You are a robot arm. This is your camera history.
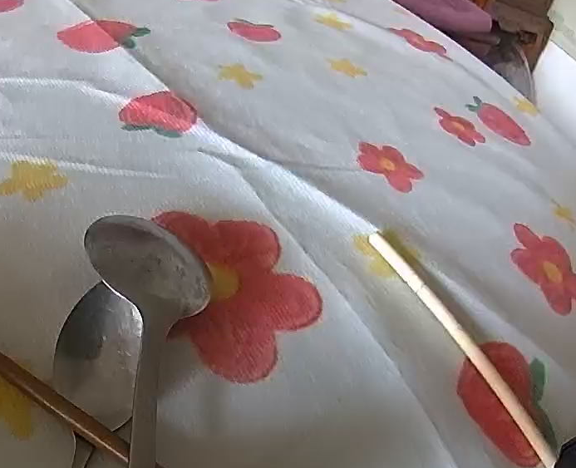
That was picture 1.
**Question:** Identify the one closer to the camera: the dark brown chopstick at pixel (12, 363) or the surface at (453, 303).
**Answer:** the dark brown chopstick at pixel (12, 363)

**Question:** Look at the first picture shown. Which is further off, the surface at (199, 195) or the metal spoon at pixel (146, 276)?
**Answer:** the surface at (199, 195)

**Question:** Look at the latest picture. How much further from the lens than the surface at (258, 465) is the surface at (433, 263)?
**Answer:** 8cm

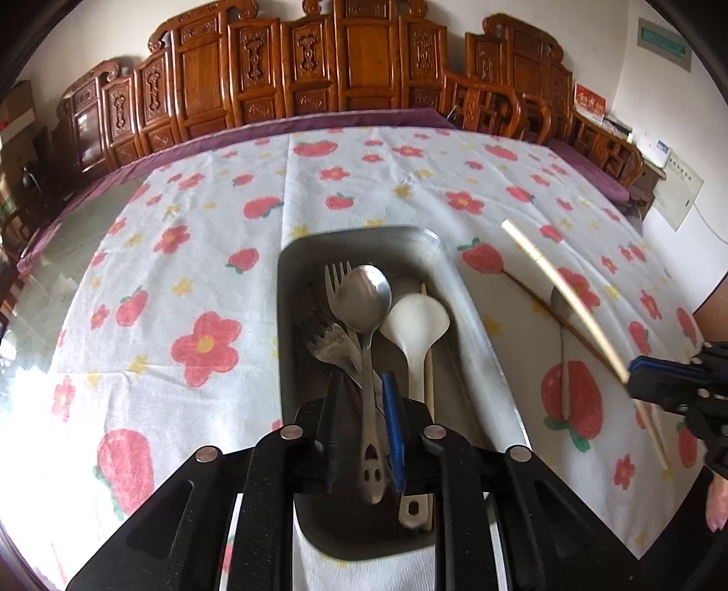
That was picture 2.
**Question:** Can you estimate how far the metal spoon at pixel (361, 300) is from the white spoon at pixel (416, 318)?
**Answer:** 4cm

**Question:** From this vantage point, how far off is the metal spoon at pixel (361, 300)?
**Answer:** 20cm

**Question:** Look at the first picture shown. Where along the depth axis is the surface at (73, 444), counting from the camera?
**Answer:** 12cm

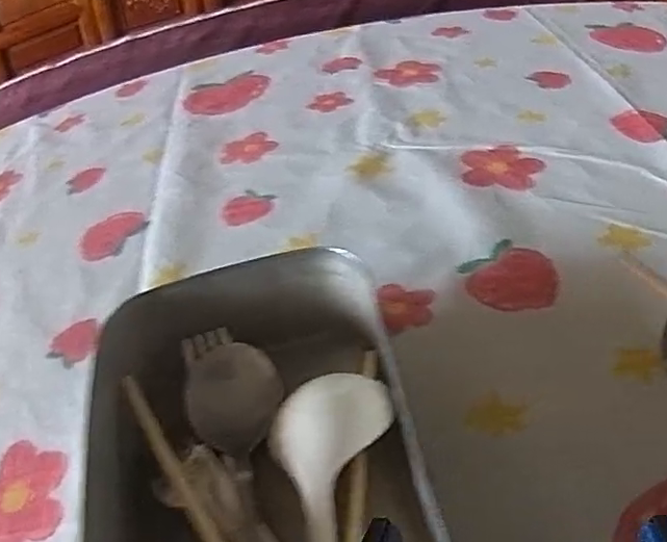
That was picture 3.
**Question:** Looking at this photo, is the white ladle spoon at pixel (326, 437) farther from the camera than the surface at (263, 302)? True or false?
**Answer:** false

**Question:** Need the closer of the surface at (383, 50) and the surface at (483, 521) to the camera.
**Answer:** the surface at (483, 521)

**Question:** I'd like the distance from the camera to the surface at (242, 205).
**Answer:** 41cm

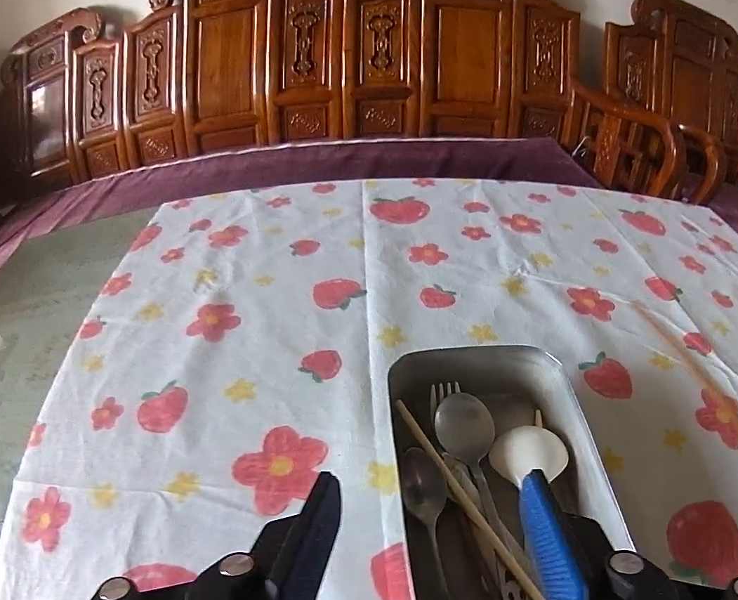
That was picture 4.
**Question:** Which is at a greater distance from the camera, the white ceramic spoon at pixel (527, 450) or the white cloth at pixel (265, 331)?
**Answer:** the white cloth

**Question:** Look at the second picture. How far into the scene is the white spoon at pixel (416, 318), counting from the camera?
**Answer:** 19cm

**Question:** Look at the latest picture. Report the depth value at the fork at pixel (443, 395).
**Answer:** 30cm

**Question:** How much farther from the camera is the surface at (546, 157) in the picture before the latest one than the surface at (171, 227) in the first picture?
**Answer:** 22cm

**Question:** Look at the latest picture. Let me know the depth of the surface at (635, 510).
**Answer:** 23cm

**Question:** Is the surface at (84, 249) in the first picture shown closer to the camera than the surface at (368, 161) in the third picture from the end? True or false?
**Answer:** true

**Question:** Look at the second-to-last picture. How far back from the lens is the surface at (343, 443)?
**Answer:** 23cm

